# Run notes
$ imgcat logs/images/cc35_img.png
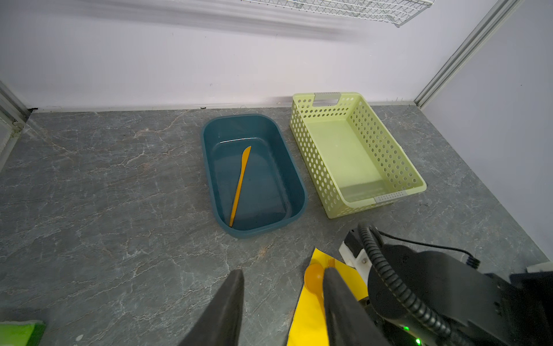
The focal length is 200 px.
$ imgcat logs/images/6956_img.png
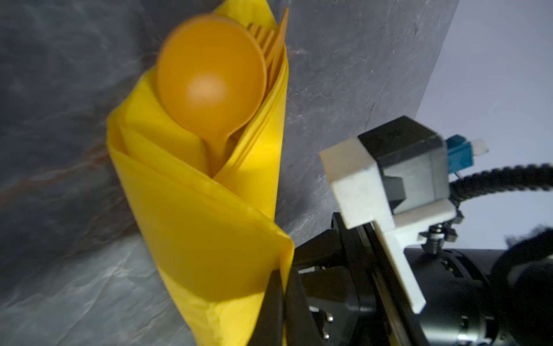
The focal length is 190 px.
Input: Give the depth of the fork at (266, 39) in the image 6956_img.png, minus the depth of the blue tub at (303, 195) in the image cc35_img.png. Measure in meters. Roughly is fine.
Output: -0.28 meters
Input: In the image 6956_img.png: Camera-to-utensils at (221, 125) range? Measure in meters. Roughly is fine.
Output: roughly 0.08 meters
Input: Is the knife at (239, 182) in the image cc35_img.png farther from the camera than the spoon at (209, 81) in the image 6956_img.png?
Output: yes
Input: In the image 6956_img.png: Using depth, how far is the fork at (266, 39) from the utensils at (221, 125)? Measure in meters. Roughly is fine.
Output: roughly 0.04 meters
